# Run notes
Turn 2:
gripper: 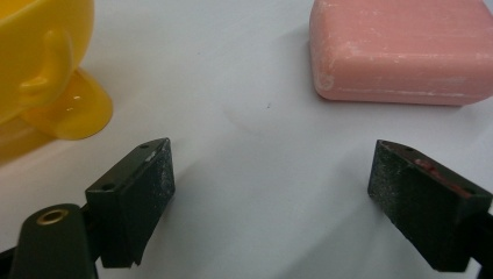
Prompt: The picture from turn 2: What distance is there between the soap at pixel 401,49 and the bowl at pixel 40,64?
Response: I get 4.9in.

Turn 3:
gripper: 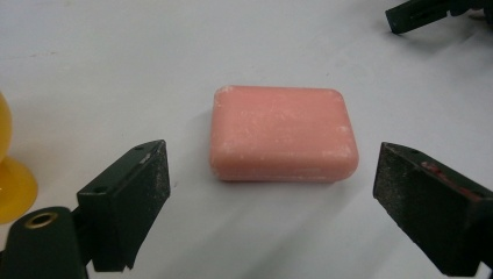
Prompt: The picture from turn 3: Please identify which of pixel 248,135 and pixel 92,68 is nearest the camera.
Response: Pixel 248,135 is in front.

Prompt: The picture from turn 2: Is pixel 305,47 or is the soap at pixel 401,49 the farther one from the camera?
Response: Pixel 305,47 sits farther back.

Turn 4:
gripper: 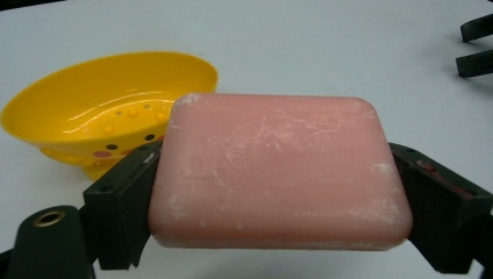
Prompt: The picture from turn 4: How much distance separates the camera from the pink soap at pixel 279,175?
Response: Around 2.9in.

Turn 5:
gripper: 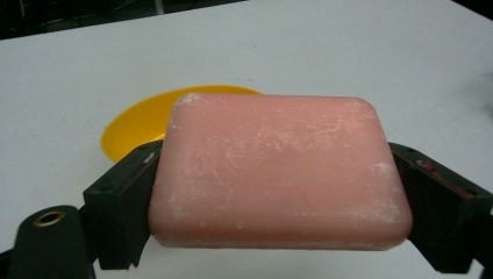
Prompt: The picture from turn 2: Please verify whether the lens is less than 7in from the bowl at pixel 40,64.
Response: yes

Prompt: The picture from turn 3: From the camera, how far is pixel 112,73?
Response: Pixel 112,73 sits about 7.3in away.

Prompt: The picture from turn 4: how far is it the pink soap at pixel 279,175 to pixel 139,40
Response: I get 10.9in.

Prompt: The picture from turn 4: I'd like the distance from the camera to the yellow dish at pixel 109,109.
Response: Approximately 7.4in.

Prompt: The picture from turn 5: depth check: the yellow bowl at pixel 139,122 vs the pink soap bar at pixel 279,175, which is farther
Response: Looks like the yellow bowl.

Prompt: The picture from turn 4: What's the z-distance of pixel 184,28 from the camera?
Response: 11.9in from the camera.

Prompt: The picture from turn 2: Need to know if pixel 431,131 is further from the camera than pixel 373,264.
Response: yes

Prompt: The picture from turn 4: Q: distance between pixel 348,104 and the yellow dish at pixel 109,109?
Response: 6.7in or so.

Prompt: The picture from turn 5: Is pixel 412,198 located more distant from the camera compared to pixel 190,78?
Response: no

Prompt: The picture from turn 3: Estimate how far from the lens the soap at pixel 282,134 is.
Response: Its depth is about 5.0in.

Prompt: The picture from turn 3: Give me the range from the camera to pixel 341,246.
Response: Roughly 5.1in.

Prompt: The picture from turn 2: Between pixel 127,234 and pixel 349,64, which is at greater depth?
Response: Farther: pixel 349,64

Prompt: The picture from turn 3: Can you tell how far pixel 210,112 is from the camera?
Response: Its depth is about 6.7in.

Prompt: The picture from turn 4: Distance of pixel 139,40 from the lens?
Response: Roughly 11.2in from the viewpoint.

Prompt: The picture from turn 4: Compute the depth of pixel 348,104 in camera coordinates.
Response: The camera is 3.5in from pixel 348,104.

